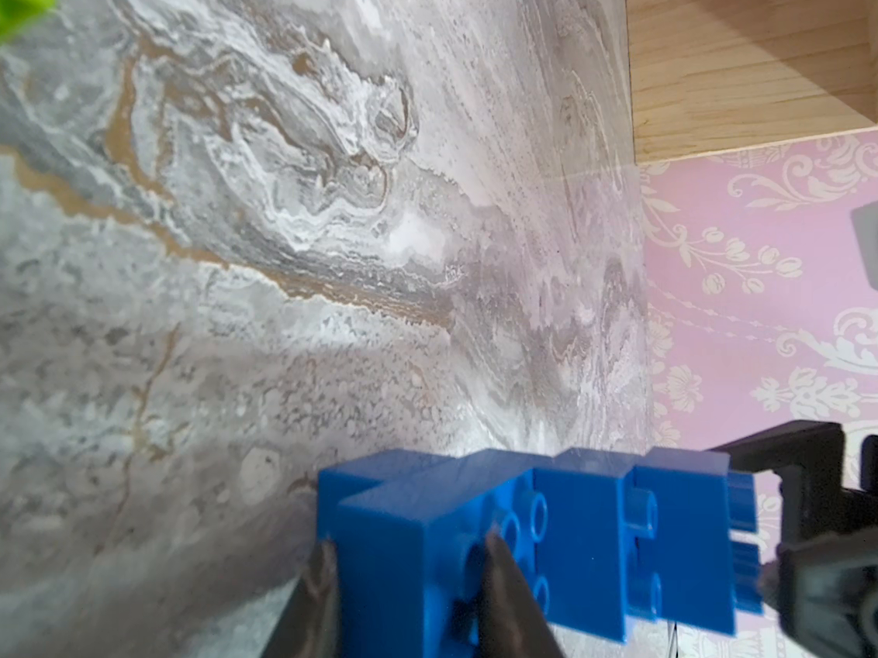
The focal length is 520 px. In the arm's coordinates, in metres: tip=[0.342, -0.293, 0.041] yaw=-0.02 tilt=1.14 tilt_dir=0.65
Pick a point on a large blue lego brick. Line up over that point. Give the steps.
Large blue lego brick: at (409, 532)
Where the gripper would land: (291, 532)
Error right in the image ≈ -0.010 m, ignoring height (the point only appears right of the landing spot because of the viewpoint)
Error up in the image ≈ 0.009 m
Image right, in the arm's axes = (cos(yaw), sin(yaw)) = (cos(-0.02), sin(-0.02)) = (1.000, -0.020)
Image up, in the arm's axes = (-sin(yaw), cos(yaw)) = (0.020, 1.000)
Move = error right · image right + error up · image up = -0.010 · (1.000, -0.020) + 0.009 · (0.020, 1.000) = (-0.010, 0.009) m
Target = tip + move = (0.342, -0.293) + (-0.010, 0.009) = (0.332, -0.284) m
Distance to move = √((-0.010)² + 0.009²) = 0.013 m
Lined up already (within 0.02 m)? 0.013 < 0.02, so yes
